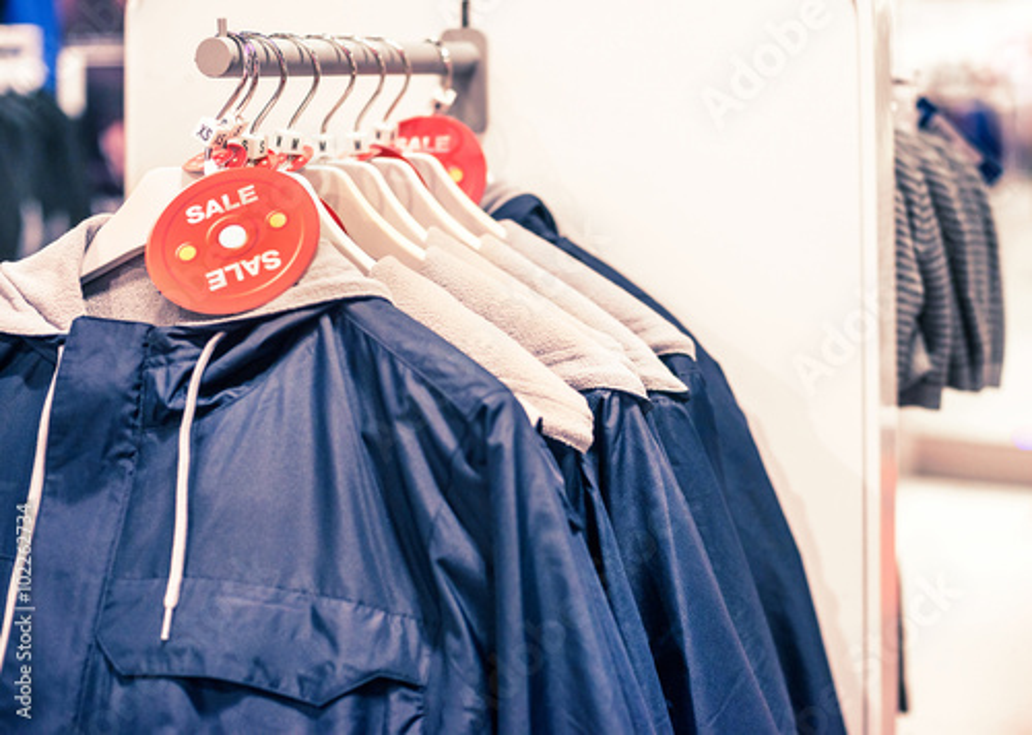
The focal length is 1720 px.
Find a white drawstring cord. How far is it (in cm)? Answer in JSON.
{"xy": [184, 488], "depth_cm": 110.8}
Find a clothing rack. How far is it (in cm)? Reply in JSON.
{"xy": [366, 62], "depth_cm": 134.8}
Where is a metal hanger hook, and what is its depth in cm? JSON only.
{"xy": [259, 73], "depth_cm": 122.8}
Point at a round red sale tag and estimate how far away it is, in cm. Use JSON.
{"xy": [234, 240], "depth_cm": 116.1}
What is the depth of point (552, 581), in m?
1.062
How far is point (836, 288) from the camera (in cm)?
143.8
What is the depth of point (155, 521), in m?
1.116
